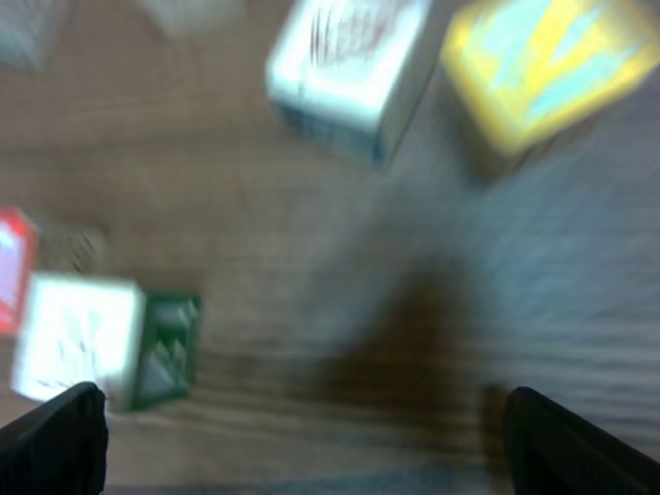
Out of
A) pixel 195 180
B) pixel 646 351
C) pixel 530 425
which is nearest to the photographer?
pixel 530 425

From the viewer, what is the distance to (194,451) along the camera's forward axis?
5.14 inches

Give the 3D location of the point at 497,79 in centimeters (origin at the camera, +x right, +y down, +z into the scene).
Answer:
(3.5, -3.6, 9.6)

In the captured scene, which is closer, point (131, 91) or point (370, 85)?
point (370, 85)

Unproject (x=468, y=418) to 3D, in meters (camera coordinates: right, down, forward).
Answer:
(0.036, 0.045, 0.117)

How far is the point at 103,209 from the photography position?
5.86 inches

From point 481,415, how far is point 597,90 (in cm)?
8.1

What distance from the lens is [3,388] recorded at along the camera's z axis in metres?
0.148

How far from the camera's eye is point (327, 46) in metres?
0.105

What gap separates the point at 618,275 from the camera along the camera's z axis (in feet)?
0.375

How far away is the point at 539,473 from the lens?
0.275ft

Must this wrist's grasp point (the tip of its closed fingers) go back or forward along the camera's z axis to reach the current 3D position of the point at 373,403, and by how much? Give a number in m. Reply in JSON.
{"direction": "forward", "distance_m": 0.028}

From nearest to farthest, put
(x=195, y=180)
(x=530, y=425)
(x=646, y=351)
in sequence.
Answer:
(x=530, y=425), (x=646, y=351), (x=195, y=180)

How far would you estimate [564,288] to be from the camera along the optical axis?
4.60 inches

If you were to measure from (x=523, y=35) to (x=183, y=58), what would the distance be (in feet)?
0.352

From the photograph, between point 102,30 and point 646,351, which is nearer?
point 646,351

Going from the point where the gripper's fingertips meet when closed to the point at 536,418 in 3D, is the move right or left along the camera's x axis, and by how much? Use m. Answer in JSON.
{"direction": "right", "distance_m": 0.042}

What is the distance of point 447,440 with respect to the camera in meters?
0.118

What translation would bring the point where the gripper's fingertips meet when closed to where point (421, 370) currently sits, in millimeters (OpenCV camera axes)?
(28, -1, 27)

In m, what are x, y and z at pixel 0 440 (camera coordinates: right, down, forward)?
(-0.051, 0.030, 0.066)

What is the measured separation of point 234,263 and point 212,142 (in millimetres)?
40

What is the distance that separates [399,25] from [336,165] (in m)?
0.043

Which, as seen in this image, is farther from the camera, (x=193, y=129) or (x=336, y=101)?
(x=193, y=129)

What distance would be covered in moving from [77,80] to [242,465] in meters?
0.144

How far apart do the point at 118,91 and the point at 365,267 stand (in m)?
0.107

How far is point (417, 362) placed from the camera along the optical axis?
0.122 m

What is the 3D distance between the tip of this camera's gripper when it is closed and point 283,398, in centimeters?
3.6
